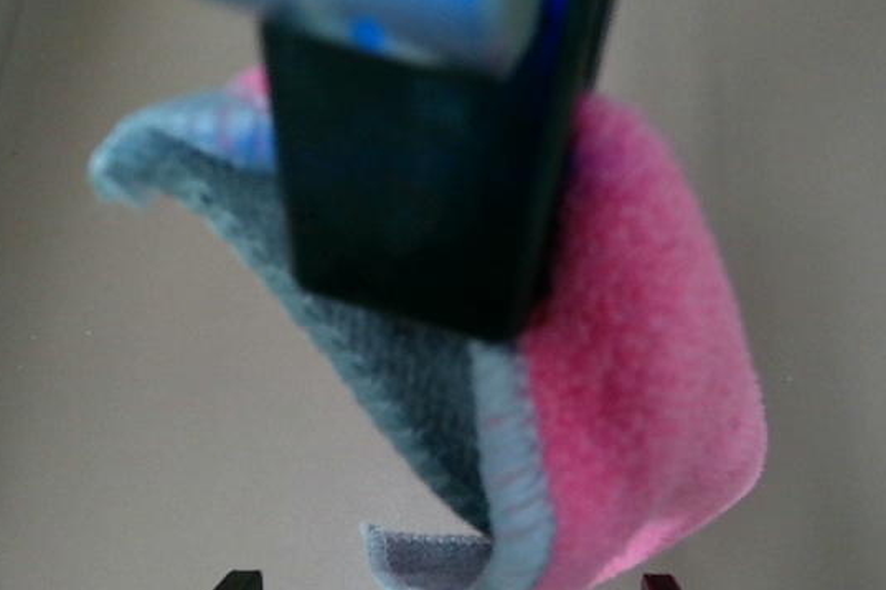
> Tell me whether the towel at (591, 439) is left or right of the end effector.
right
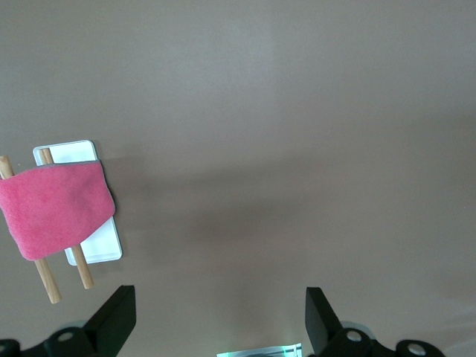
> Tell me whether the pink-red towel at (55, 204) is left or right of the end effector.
left
